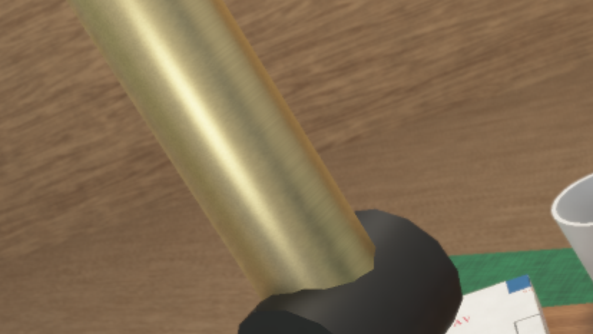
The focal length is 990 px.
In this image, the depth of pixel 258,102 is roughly 0.495 m.
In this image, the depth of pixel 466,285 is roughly 0.883 m.
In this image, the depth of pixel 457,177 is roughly 2.930 m.
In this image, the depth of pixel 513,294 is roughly 0.774 m.
